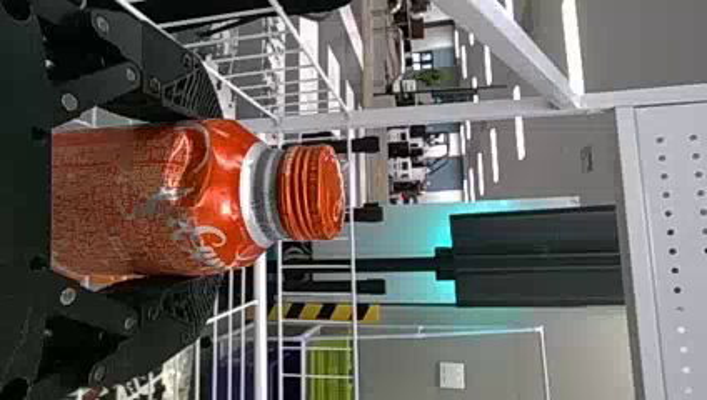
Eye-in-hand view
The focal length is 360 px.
the point at (691,145) depth (feet) = 1.0
depth to the point at (335,57) (feet) = 15.0
the point at (434,182) z distance from camera (feet) = 27.2
